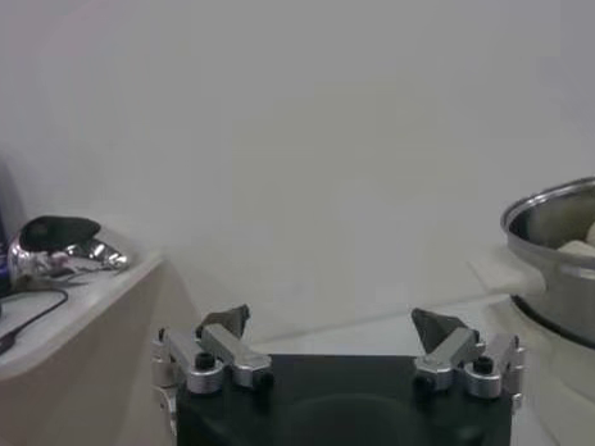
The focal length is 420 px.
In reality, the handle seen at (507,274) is 5.7 cm wide.
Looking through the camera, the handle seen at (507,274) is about 35.6 cm away.
